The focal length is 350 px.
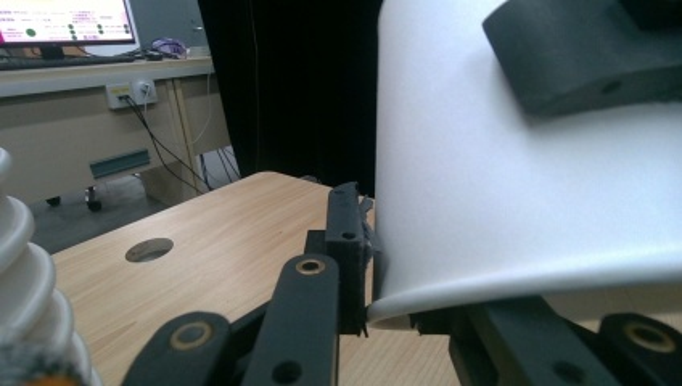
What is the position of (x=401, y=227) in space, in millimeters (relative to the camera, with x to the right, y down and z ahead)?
(14, 8, 82)

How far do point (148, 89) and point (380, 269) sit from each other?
1.543 meters

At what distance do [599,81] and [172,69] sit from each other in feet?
5.283

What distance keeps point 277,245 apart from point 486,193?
1.138 feet

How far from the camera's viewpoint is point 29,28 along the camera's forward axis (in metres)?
1.346

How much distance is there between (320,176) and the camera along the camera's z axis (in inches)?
59.39

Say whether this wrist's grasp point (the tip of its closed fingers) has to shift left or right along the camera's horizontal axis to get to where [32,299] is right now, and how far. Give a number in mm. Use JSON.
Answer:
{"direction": "left", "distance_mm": 73}

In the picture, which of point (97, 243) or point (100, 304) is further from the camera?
point (97, 243)

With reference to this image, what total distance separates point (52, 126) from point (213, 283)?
4.116 feet

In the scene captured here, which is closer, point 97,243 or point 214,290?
point 214,290

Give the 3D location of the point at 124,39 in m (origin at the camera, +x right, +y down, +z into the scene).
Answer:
(-0.999, -0.710, 1.595)

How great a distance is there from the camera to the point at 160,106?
55.87 inches

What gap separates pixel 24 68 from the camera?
1.161m

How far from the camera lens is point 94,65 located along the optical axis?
1271mm

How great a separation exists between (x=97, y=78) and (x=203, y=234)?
3.809ft

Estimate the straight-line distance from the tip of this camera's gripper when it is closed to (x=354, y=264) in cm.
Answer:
3.4

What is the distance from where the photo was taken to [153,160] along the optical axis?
57.84 inches

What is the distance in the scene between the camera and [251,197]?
514 millimetres

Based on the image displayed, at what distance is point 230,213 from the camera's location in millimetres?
470

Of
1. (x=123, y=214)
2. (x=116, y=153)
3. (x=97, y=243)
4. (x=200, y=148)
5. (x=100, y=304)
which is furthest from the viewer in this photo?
(x=123, y=214)

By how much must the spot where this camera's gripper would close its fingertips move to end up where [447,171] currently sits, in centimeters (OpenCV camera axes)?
(1.3, -1.2, -4.0)

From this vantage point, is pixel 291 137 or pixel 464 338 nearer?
pixel 464 338

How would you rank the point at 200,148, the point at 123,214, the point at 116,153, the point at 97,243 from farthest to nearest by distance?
the point at 123,214 > the point at 200,148 > the point at 116,153 > the point at 97,243

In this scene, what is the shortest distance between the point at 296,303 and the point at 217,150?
174.0 cm

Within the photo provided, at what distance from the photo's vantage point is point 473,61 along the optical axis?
91 millimetres

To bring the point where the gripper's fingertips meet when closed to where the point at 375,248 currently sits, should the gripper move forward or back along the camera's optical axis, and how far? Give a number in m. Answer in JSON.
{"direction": "back", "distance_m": 0.027}

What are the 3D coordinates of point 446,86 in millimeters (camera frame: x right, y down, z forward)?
(25, -26, 84)
